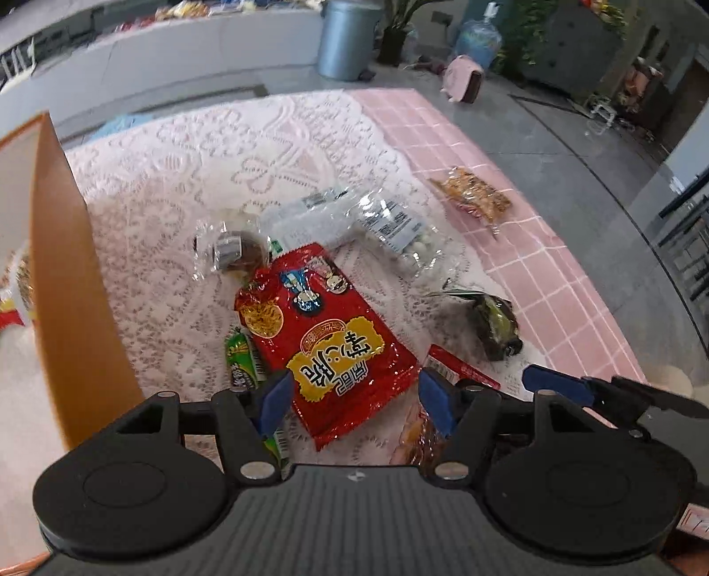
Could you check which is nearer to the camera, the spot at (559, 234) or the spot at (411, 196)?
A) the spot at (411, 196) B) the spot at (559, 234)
A)
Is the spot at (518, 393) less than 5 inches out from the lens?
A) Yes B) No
B)
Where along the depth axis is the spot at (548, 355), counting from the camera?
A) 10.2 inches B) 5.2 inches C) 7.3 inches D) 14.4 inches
A)
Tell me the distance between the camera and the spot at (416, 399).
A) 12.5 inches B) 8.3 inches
B)
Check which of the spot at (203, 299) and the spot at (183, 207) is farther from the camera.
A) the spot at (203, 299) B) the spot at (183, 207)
B)
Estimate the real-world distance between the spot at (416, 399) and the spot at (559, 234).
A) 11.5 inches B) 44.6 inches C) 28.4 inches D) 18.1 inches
B)
